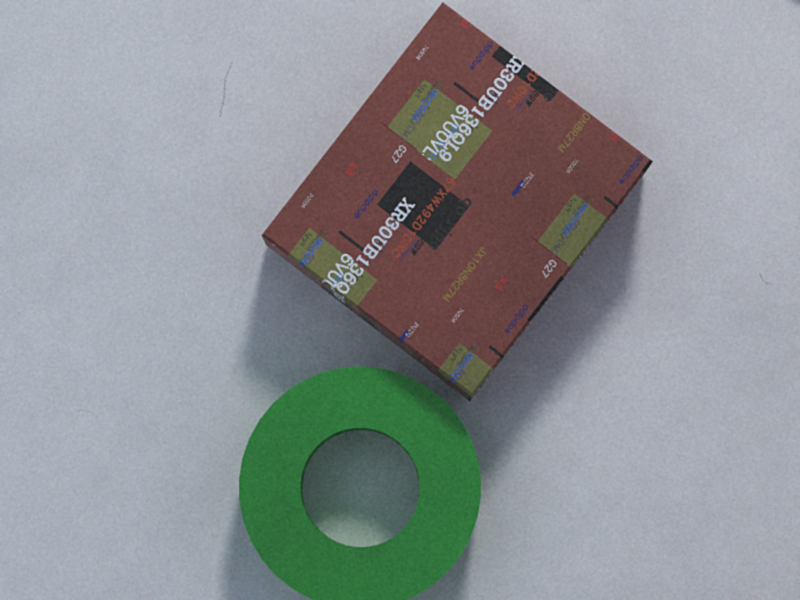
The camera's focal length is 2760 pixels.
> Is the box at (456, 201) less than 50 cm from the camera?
Nope
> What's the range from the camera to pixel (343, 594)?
~73.6 cm
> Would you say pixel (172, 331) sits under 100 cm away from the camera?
Yep
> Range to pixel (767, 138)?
~76.6 cm
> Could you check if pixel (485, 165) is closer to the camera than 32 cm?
Nope
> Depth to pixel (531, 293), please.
~73.4 cm
